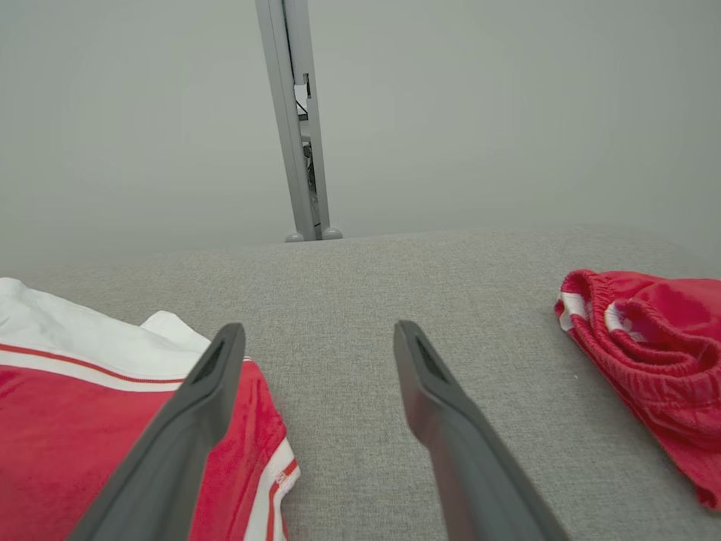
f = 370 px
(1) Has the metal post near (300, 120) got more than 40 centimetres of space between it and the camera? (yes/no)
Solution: yes
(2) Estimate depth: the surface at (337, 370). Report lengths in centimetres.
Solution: about 24.1 centimetres
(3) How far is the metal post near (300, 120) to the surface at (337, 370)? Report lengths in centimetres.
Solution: about 51.1 centimetres
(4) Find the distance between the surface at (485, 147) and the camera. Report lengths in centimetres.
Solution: about 66.2 centimetres
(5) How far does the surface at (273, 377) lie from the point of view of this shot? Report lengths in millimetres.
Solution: about 237 millimetres
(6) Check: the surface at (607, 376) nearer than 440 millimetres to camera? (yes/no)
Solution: yes
